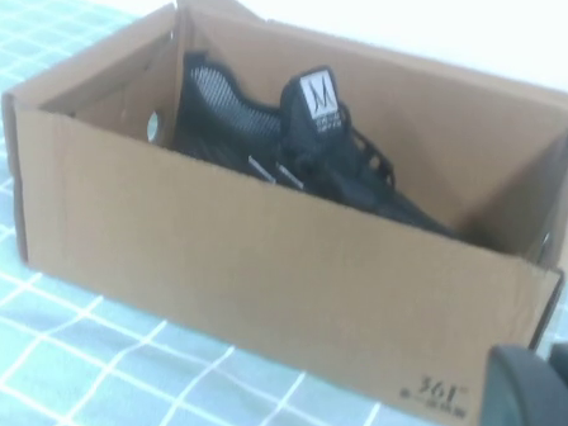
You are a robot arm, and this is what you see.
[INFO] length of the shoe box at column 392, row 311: 33 centimetres
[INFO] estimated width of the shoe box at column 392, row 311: 23 centimetres
